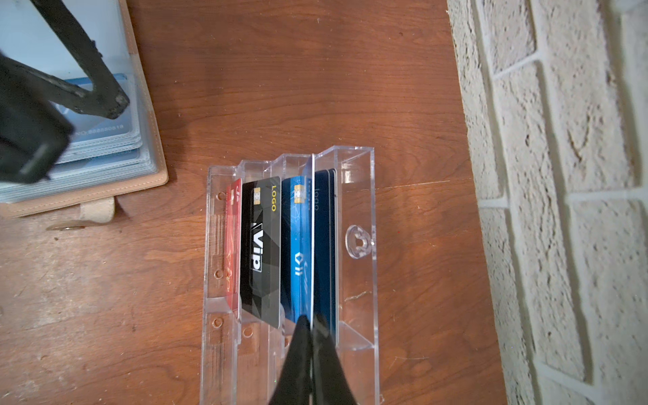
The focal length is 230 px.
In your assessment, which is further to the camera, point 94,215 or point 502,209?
point 502,209

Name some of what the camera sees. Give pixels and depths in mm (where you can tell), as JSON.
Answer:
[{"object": "brick wall", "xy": [561, 176], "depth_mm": 206}, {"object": "beige card holder", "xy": [154, 147], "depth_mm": 179}, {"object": "clear acrylic tiered rack", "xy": [358, 196]}]

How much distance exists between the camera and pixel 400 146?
0.250 meters

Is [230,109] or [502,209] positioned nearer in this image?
[230,109]

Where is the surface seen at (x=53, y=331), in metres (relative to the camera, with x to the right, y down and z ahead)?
(-0.190, 0.091, 0.166)

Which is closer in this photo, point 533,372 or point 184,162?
point 184,162

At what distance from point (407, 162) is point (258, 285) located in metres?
0.198

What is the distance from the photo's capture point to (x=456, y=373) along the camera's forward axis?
9.93 inches

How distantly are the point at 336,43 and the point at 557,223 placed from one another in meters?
0.269

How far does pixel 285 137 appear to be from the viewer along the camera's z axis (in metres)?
0.216

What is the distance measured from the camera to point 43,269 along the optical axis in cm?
16.6

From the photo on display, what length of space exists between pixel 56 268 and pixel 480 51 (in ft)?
1.424

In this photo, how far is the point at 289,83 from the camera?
0.722 ft

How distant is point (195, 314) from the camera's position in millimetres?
188

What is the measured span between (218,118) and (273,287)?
14.9cm

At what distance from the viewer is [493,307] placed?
274mm

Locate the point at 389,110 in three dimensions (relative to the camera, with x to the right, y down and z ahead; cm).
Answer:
(8.4, -9.0, 24.9)

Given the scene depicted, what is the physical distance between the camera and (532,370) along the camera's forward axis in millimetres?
251
